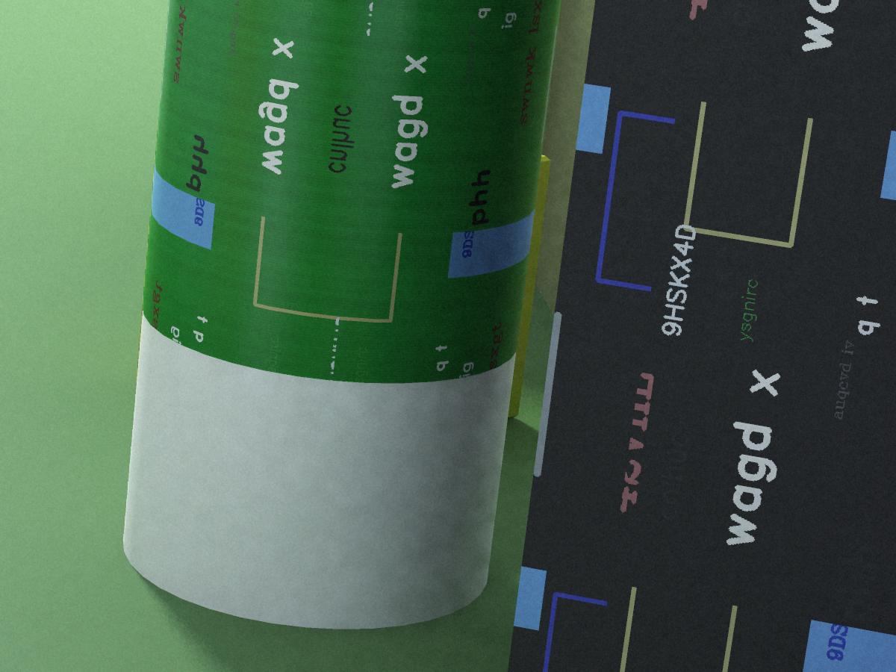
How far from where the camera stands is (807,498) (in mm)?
356

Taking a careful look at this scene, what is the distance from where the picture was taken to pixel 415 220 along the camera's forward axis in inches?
15.78

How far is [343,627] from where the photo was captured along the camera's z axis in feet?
1.37

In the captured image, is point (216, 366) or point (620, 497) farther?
point (216, 366)

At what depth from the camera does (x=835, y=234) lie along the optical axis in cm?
34.6

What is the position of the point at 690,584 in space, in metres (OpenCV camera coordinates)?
(0.032, 0.033, 0.363)

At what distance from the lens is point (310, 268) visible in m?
0.40

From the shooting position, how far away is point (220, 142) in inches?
15.83

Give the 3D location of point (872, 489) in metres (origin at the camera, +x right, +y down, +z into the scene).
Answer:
(0.055, 0.020, 0.354)

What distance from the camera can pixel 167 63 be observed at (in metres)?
0.41

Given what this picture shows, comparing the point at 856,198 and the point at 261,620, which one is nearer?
the point at 856,198

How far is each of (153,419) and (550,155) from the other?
214 mm

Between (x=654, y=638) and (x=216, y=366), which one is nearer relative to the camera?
(x=654, y=638)

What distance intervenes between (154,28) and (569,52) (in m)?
0.30

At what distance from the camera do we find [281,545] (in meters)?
0.41

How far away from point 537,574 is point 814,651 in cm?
3.8

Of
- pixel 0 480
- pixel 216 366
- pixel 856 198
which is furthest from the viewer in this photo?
pixel 0 480

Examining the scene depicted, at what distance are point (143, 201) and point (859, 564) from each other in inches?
13.10

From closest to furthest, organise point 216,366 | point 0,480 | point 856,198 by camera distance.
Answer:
point 856,198
point 216,366
point 0,480

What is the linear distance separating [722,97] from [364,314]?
0.08m

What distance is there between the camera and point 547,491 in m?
0.36

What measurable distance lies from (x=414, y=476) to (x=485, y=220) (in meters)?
0.04

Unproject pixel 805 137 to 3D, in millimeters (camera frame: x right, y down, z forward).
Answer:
(45, -25, 344)
